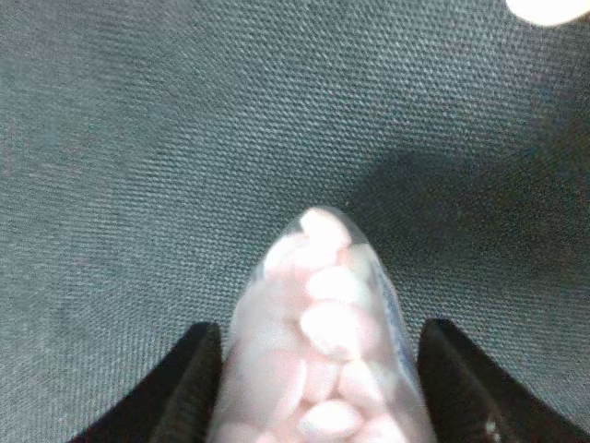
Would you say pixel 324,227 or pixel 540,316 is farther from the camera? Answer: Pixel 540,316.
Would you say pixel 316,293 or pixel 146,337 is farther from the camera? Answer: Pixel 146,337.
Would you say pixel 489,244 or pixel 297,17 is farther from the camera? Answer: Pixel 489,244.
What depth would a depth sensor at the camera report for pixel 56,105, in m? Answer: About 0.158m.
Checking: how far is pixel 297,17 from pixel 316,293, in m? Answer: About 0.083m.
Distance from pixel 489,244 to pixel 56,105, in m? Answer: About 0.134m.
Pixel 324,227 from pixel 540,316, distance, in m? Answer: About 0.107m.
